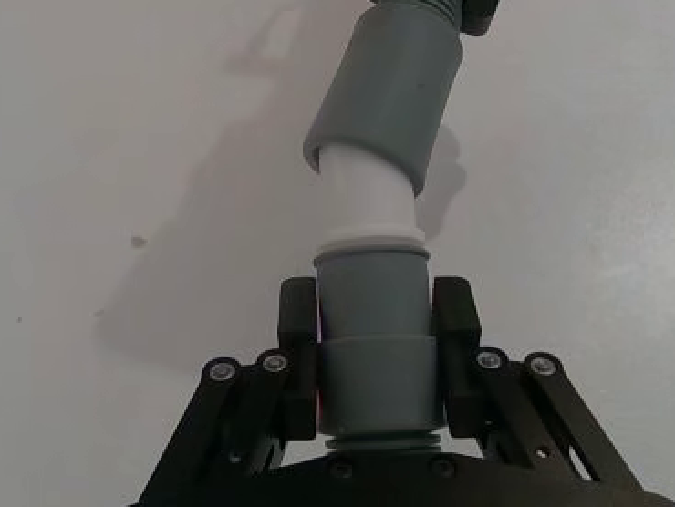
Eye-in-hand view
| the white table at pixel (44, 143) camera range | 31.9 cm |
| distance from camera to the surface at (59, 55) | 34.9 cm |
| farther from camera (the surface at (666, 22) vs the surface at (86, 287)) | The surface at (666, 22) |
